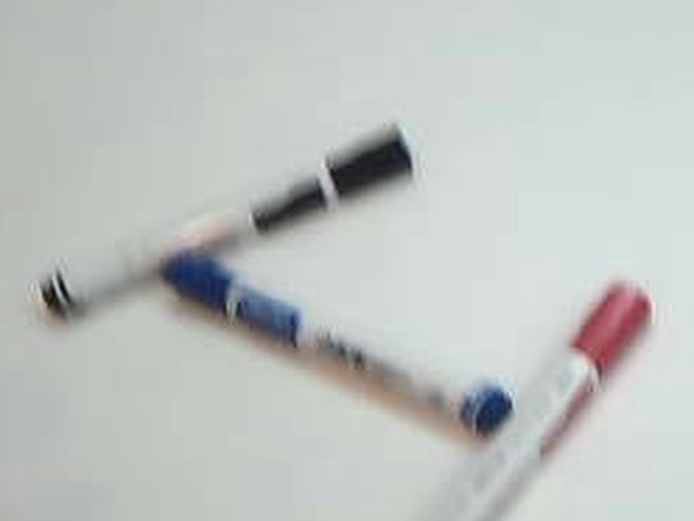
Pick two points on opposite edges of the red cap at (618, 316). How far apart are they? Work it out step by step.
Physical size ≈ 2.9 cm
Edge pixels: (588, 358), (640, 288)
Size in the image = √((640 − 588)² + (358 − 288)²) = 87 px
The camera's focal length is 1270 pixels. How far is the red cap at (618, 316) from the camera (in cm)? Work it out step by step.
Depth = focal length × physical size / size in the image = 1270 × 2.9 / 87 = 42.3 cm
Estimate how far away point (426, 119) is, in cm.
50.6
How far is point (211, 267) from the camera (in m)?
0.46
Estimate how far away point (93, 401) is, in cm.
44.6
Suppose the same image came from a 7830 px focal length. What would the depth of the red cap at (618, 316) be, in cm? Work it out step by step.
Depth = focal length × physical size / size in the image = 7830 × 2.9 / 87 = 261.0 cm
